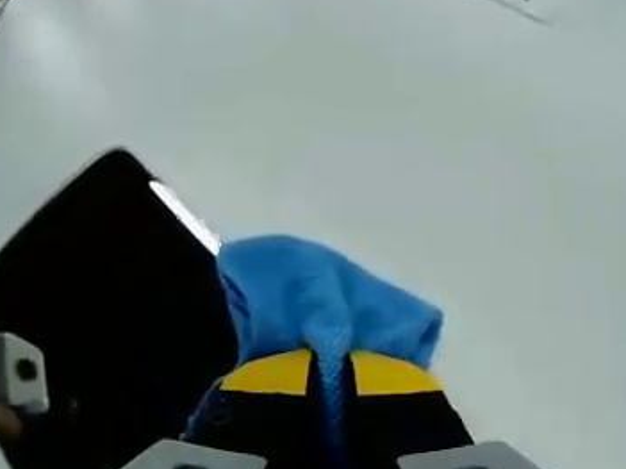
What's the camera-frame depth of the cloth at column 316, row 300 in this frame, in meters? Around 0.123 m
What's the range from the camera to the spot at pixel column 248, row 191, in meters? Around 0.178 m
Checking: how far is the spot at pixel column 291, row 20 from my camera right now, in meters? Around 0.247 m
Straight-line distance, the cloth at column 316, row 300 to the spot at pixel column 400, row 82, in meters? Around 0.149 m
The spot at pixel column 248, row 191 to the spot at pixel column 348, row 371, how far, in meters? Around 0.104 m
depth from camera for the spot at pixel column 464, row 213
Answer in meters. Around 0.165 m
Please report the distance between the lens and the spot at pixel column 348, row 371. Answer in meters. Around 0.103 m
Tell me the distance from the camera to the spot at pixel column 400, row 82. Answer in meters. Around 0.208 m
